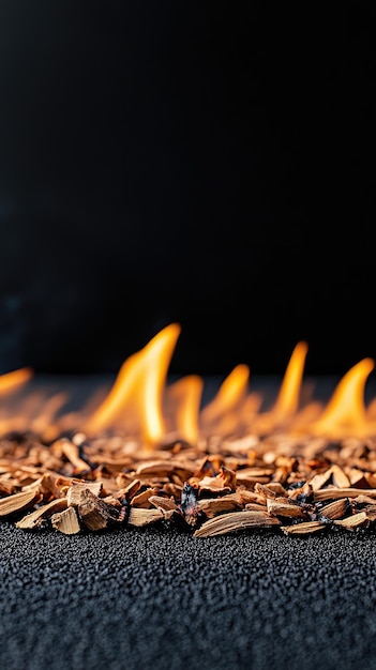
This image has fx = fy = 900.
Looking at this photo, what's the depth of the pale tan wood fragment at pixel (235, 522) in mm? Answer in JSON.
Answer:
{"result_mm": 394}
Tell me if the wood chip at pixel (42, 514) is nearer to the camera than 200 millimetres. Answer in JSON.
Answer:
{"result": false}
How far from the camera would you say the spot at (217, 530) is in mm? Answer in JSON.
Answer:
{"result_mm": 391}
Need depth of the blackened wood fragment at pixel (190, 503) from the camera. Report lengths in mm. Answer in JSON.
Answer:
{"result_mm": 411}
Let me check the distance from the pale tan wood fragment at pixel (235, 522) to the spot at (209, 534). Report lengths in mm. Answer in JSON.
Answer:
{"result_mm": 13}
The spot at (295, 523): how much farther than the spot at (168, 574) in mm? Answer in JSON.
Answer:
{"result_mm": 53}
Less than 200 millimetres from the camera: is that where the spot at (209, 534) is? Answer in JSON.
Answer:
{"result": false}
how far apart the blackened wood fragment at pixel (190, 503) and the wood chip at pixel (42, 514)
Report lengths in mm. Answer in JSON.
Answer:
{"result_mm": 67}
